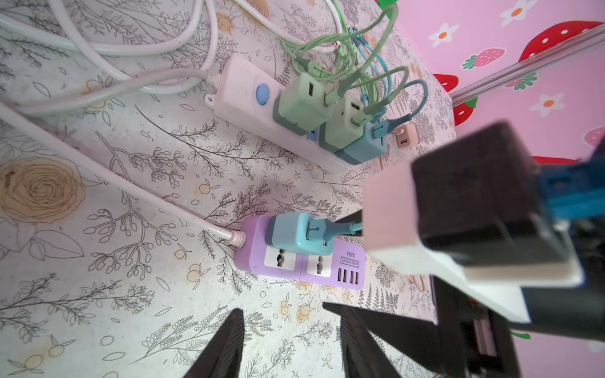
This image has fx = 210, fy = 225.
<question>The white power strip at pixel (234, 104) left of the gripper?</question>
<answer>Yes.</answer>
<question>Please report the left/right offset of the purple power strip at pixel (347, 272) from the gripper.</question>
<answer>6.0 cm to the right, approximately.</answer>
<question>The white power strip at pixel (234, 104) - up or down from the gripper's centerline in the wrist image?</question>
<answer>It has to go up to point at the white power strip at pixel (234, 104).</answer>
<question>Need depth of the purple power strip at pixel (347, 272) from the camera.</question>
<answer>It's 24.0 cm away.</answer>
<question>Teleop check — nudging the hand 6.5 cm forward, would it still be short of the white power strip at pixel (234, 104)?</question>
<answer>Yes.</answer>
